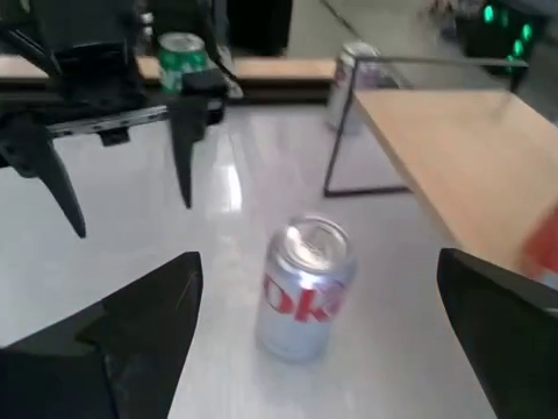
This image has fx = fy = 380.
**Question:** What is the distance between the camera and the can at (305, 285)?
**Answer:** 252 millimetres

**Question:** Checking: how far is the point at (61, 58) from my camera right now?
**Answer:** 230 millimetres

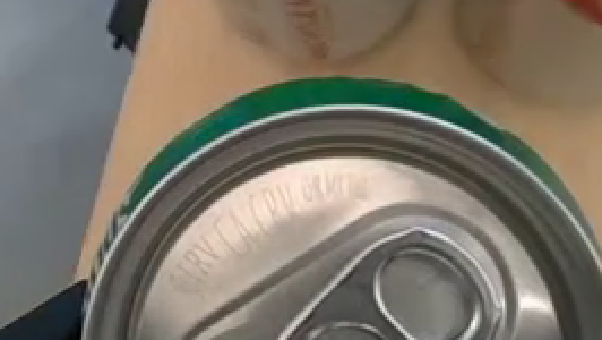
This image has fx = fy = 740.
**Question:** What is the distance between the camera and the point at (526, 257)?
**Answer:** 83 millimetres

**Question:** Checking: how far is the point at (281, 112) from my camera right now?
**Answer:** 83 millimetres

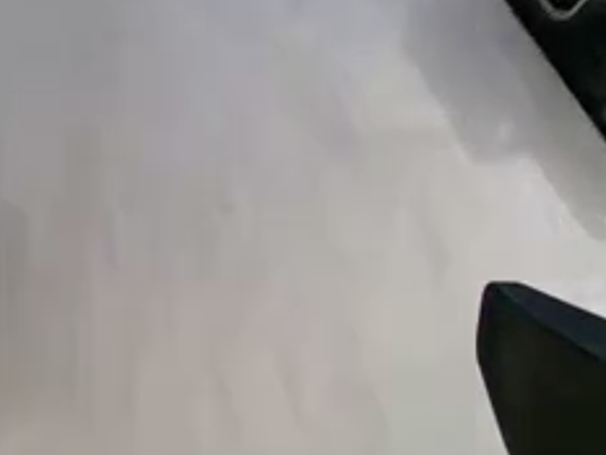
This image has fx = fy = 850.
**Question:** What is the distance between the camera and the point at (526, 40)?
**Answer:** 265 millimetres

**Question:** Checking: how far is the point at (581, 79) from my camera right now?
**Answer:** 258 millimetres

